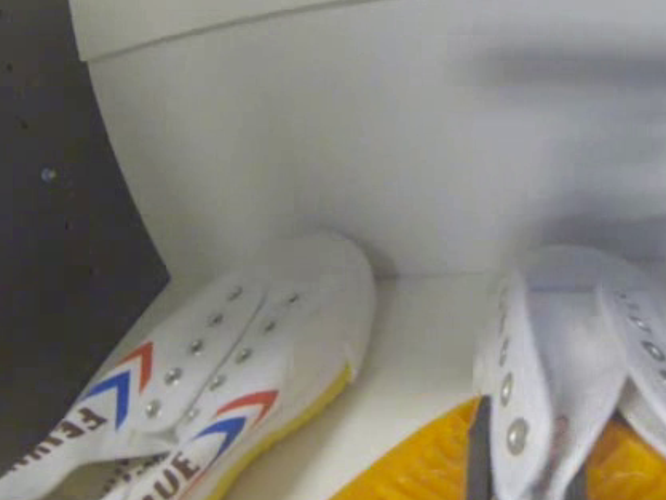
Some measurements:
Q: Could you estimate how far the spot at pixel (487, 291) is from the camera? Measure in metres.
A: Approximately 0.253 m.
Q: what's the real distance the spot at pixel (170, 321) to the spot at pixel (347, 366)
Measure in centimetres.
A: Roughly 8.7 cm.
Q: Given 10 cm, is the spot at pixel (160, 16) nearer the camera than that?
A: no
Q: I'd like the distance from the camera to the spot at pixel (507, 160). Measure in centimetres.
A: 22.3 cm from the camera.
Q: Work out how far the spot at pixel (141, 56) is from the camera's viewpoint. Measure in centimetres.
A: Roughly 25.4 cm.
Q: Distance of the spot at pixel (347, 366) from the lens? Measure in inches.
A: It's 8.7 in away.
